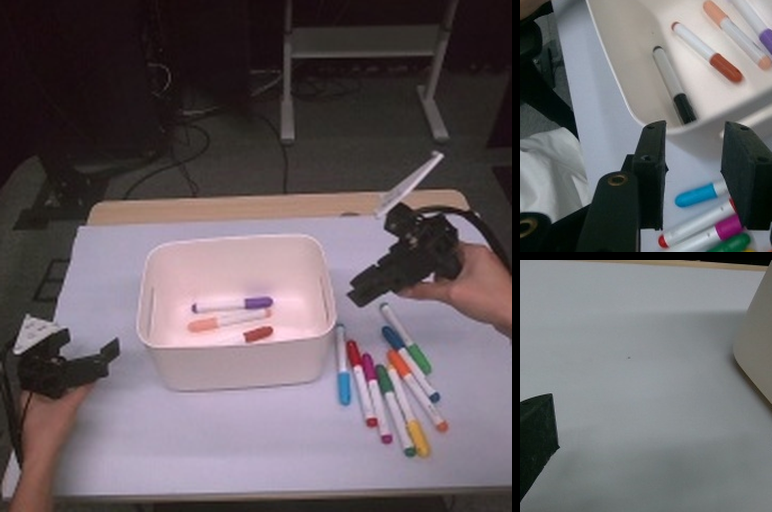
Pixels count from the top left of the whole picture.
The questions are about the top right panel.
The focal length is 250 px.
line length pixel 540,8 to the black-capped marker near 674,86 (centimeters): 31.1
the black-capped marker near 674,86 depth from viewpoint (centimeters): 30.6
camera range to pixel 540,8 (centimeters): 45.2
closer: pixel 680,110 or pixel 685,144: pixel 685,144
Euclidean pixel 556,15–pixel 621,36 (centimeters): 28.2
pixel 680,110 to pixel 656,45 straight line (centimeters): 11.4
